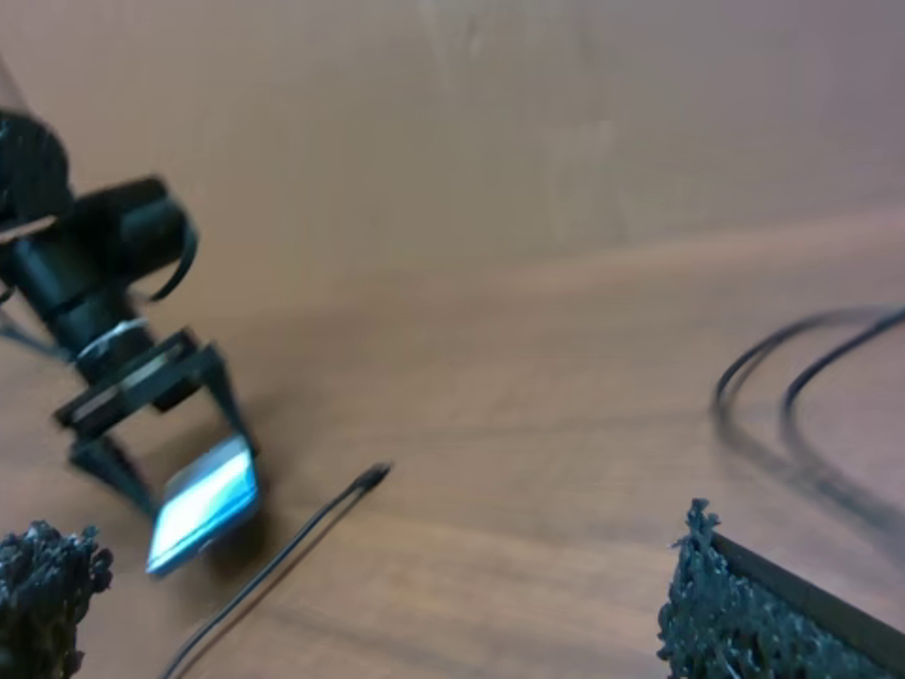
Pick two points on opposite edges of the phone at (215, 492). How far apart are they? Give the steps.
Physical span ≈ 7.4 cm
Edge pixels: (152, 537), (254, 466)
Span in the image = √((254 - 152)² + (537 - 466)²) = 124 px
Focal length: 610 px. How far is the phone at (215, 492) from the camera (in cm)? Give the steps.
Depth = focal length × physical span / span in the image = 610 × 7.4 / 124 = 36.4 cm
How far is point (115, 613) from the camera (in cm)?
39.6
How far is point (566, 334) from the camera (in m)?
0.495
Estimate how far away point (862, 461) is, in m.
0.295
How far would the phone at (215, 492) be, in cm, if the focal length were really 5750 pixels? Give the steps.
Depth = focal length × physical span / span in the image = 5750 × 7.4 / 124 = 343.1 cm
